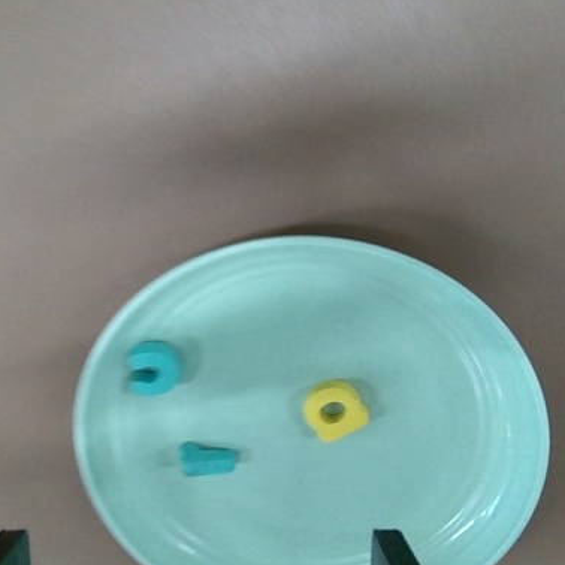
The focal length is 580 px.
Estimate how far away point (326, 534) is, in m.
0.286
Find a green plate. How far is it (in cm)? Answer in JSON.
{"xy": [280, 316], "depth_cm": 24.6}
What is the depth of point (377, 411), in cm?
25.7
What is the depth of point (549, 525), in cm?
27.7
